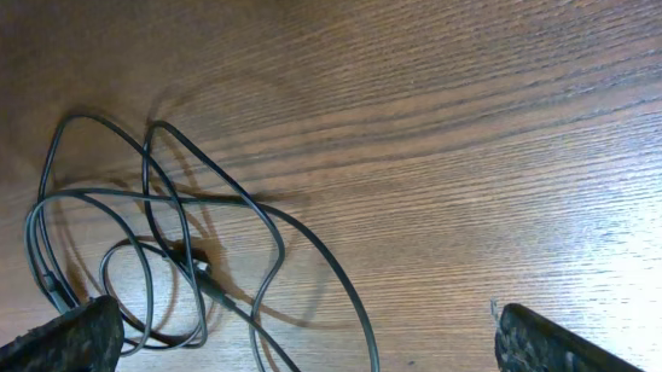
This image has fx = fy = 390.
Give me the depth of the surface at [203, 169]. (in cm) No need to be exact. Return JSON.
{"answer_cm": 23}
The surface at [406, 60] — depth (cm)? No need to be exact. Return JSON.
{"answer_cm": 18}
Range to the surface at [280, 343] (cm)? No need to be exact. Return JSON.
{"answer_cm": 26}
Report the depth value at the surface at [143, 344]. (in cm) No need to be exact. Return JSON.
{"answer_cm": 30}
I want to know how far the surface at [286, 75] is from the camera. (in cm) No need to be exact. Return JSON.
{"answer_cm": 20}
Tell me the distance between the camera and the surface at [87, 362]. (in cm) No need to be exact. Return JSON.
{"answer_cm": 8}
